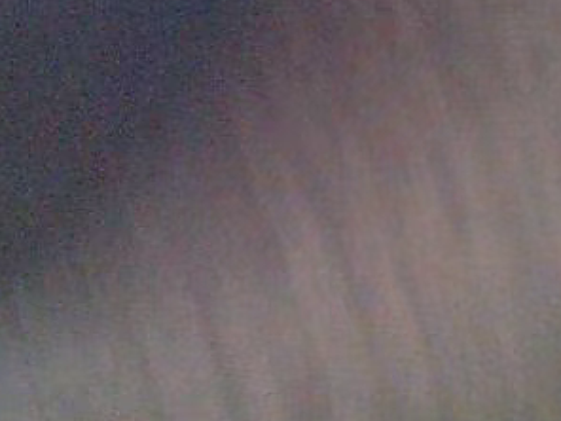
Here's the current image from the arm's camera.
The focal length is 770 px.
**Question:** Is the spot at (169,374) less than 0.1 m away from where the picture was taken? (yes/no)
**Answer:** yes

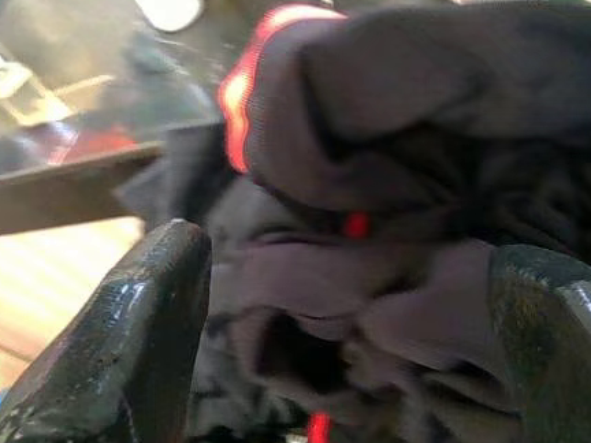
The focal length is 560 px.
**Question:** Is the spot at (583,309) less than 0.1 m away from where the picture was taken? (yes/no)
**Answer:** yes

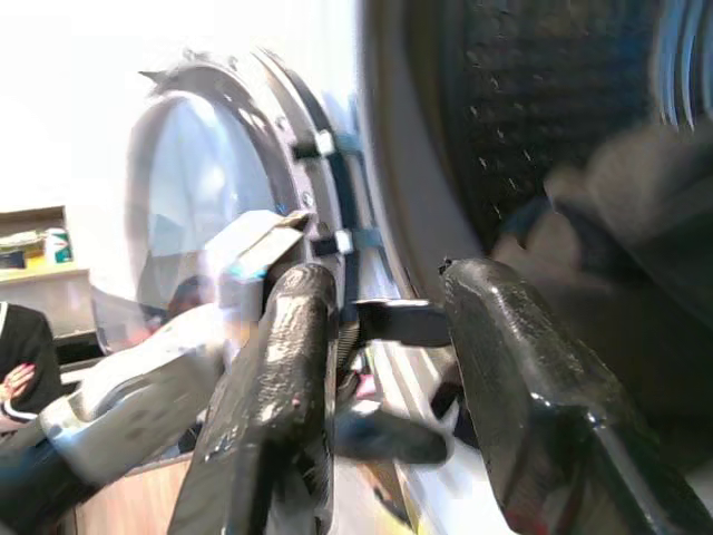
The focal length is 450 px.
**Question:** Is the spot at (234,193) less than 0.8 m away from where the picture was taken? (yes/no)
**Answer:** yes

